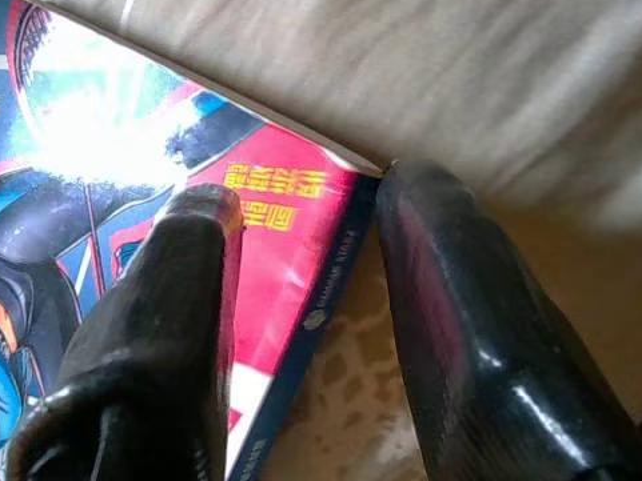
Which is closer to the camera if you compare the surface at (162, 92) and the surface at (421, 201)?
The surface at (421, 201)
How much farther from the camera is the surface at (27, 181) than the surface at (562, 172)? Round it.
Roughly 7 centimetres
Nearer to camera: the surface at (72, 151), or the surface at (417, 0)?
The surface at (417, 0)
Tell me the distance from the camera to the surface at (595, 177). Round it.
Roughly 11 centimetres
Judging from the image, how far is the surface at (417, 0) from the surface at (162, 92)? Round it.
Roughly 7 centimetres
